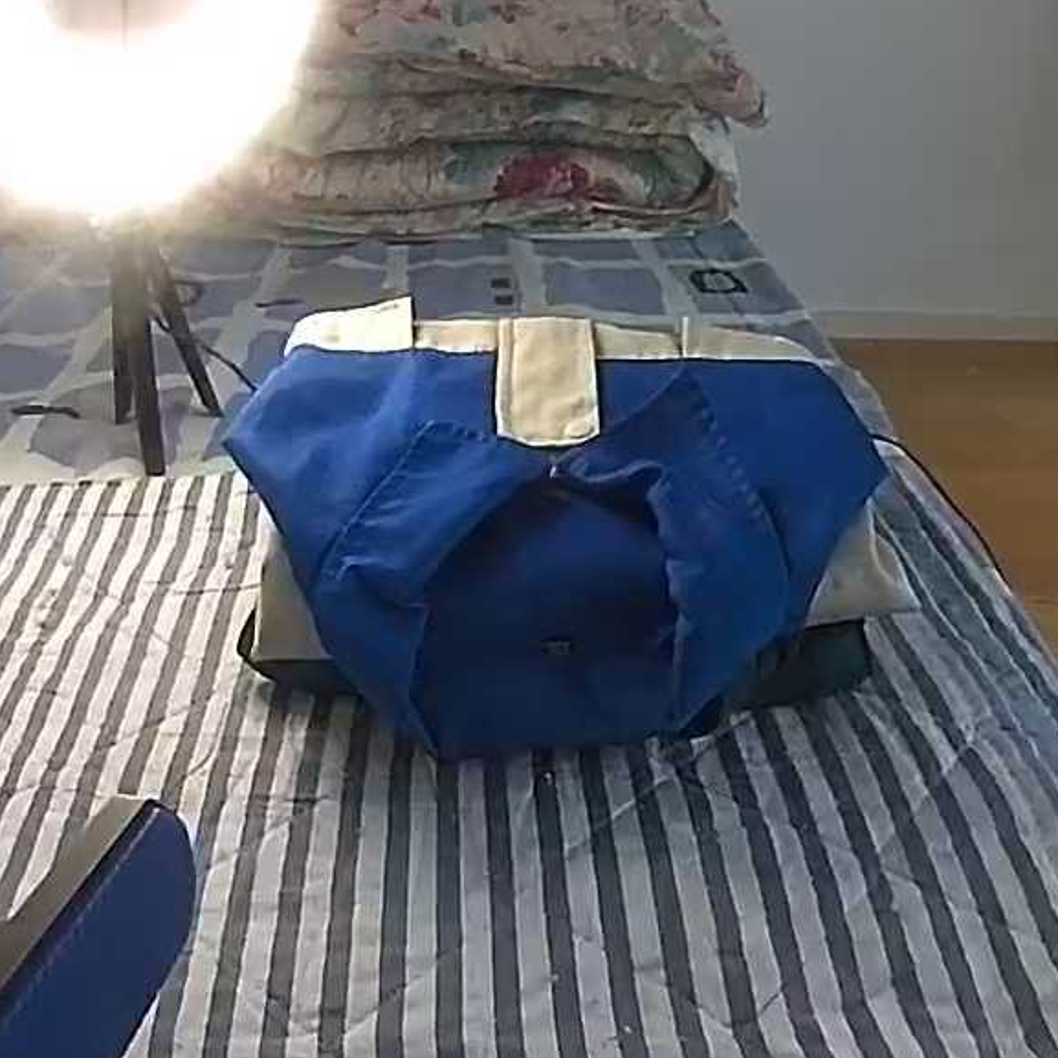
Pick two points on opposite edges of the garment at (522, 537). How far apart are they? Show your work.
Real span ≈ 24.7 cm
Edges: (284, 540), (848, 534)
Span in the image = √((848 - 284)² + (540 - 534)²) = 564 px
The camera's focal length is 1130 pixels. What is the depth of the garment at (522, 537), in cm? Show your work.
Distance = focal length × real span / span in the image = 1130 × 24.7 / 564 = 49.5 cm
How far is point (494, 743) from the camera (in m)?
0.479
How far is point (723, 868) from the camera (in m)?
0.448
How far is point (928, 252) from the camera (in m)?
1.936
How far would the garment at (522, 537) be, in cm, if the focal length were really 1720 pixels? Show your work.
Distance = focal length × real span / span in the image = 1720 × 24.7 / 564 = 75.3 cm
